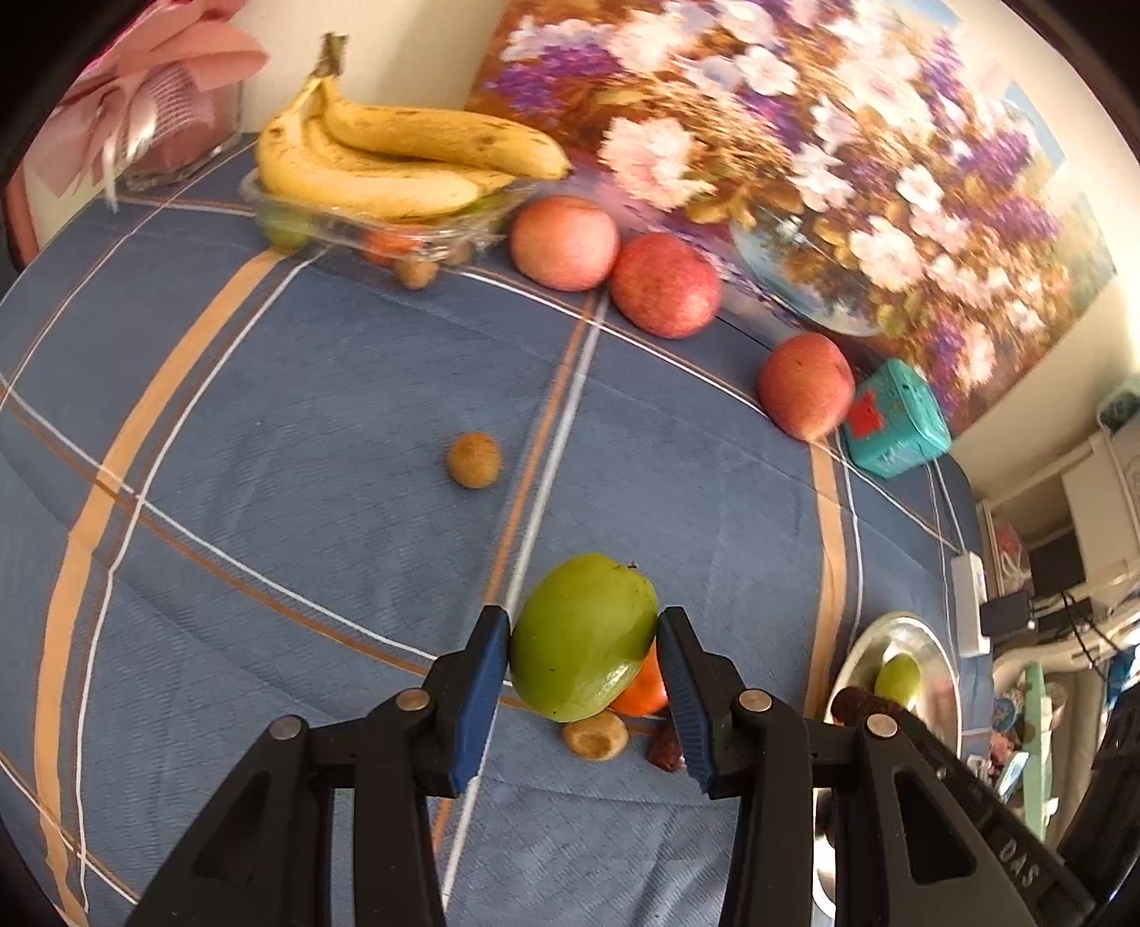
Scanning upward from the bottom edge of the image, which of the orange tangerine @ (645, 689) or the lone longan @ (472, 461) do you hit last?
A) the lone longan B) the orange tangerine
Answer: A
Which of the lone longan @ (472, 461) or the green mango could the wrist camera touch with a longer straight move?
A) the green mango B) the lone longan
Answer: B
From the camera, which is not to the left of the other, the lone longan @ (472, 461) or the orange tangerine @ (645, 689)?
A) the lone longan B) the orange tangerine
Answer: B
